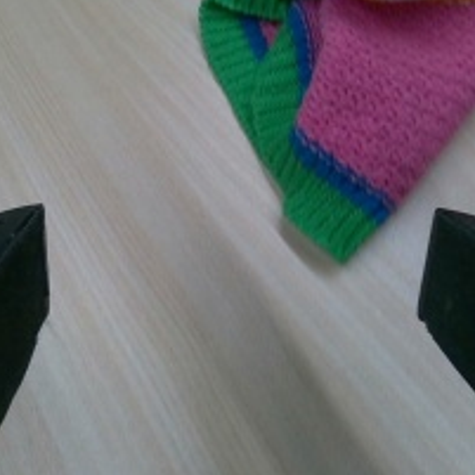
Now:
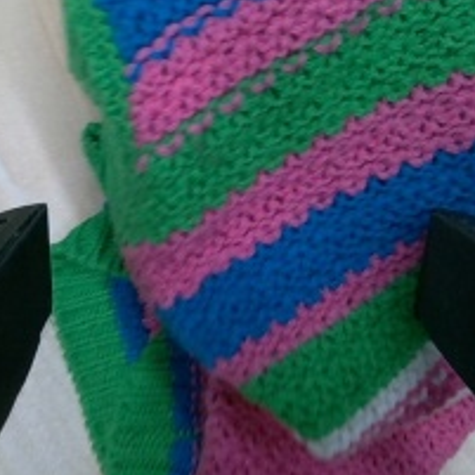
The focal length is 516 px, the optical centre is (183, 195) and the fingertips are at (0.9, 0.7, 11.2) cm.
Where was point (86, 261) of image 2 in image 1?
[227, 3]
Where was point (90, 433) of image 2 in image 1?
[236, 109]
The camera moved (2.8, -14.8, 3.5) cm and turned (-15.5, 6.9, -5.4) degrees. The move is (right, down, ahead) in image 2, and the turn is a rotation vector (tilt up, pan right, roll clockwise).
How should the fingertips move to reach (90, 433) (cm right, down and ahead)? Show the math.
Same point in image 1: (236, 109)
Lens distortion: small
Corrected for the turn = (236, 109) rotated by (15.5, -6.9, 5.4) degrees = (191, -41)
Disparity in y = -41 − 433 = -474 px
Pixels from centre = -41 − 195 = -236 px
Depth = (focal length × move down − pixels from centre × move ahead) ÷ disparity = (516 × (-14.8) − (-236) × 3.5) ÷ (-474) = (-7636.8 − (-826)) ÷ (-474) = -6810.8 ÷ (-474) = 14.4 cm
Right of the camera = (x − centre x) × depth ÷ focal length = (90 − 183) × 14.4 ÷ 516 = -2.6 cm
Down from the camera = (y − centre y) × depth ÷ focal length = (433 − 195) × 14.4 ÷ 516 = 6.6 cm
From the fingertips = (right, down, depth) − fingertips = (-2.6, 6.6, 14.4) − (0.9, 0.7, 11.2) = (-3.5, 5.9, 3.2) cm
Between the fingers? no
